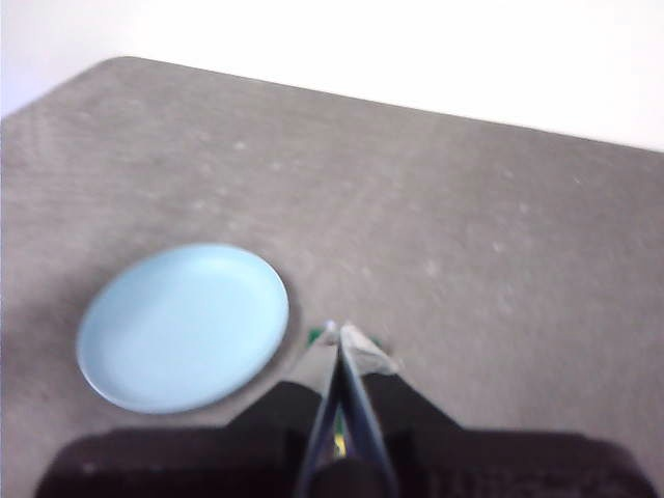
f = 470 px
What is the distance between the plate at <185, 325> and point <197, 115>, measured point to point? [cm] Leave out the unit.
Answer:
43.7
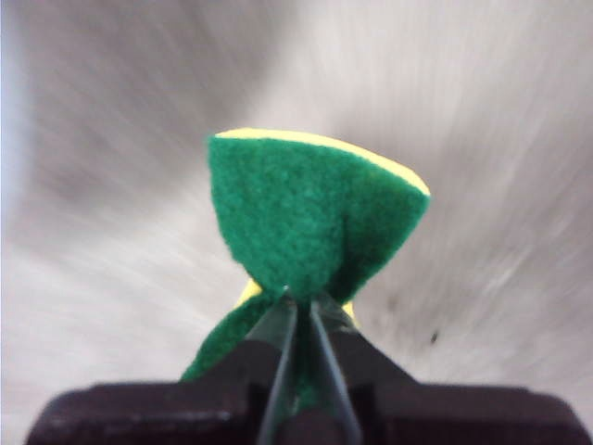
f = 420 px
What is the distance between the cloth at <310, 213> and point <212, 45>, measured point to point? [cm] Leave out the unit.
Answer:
13.8
